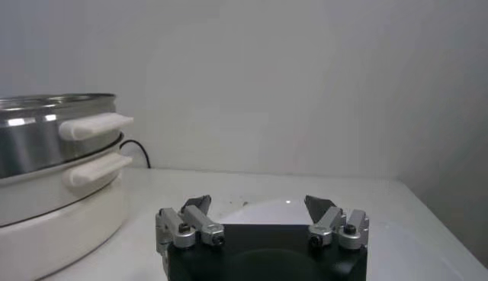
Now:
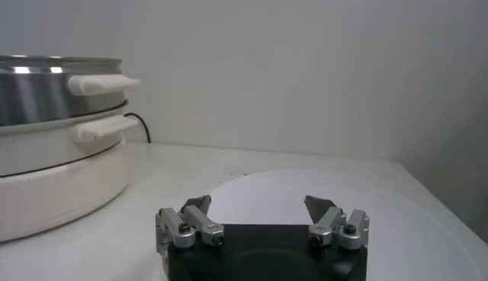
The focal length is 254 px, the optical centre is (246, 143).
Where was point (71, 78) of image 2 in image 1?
[62, 124]
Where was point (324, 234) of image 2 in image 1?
on the gripper
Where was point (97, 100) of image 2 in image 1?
[91, 141]
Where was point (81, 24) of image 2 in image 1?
[80, 55]
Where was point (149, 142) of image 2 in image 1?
[149, 167]
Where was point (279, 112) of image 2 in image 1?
[277, 136]
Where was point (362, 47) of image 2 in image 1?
[357, 70]
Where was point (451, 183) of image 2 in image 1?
[457, 203]
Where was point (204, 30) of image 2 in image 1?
[200, 58]
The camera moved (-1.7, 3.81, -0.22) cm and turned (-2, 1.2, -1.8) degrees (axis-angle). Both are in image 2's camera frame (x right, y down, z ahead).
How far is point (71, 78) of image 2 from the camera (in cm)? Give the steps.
In image 1: (62, 124)
Lens distortion: small
Corrected for the turn = (62, 124) rotated by (2, -1.2, 1.8) degrees = (54, 109)
Shift in y = 109 - 78 = 31 px
Pixels from centre = 109 - 143 = -34 px
Depth = (focal length · move down - pixels from centre · move ahead) / shift = (254 · 3.81 - (-34) · (-0.22)) / 31 = (967.74 - 7.48) / 31 = 960.26 / 31 = 31.0 cm
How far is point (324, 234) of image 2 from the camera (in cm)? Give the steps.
In image 1: it moves with the camera, so can't triangulate
Depth by eye ≈ 14.7 cm
